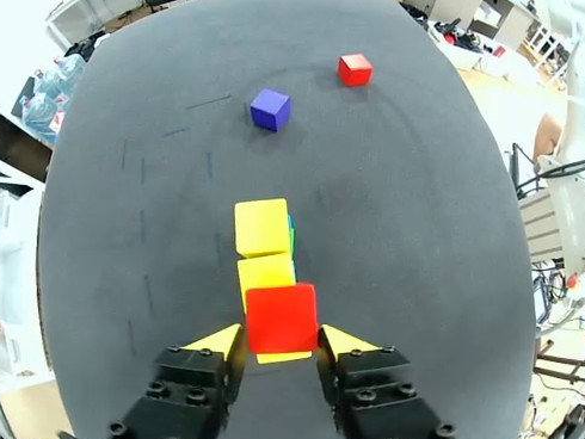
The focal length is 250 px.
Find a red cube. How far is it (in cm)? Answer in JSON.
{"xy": [281, 316], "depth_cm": 10.5}
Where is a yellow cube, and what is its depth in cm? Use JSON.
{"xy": [262, 224], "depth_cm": 14.2}
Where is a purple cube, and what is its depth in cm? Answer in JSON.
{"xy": [270, 107], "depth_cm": 22.7}
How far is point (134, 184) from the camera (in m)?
0.253
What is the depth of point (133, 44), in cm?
32.6
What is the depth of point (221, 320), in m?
0.218
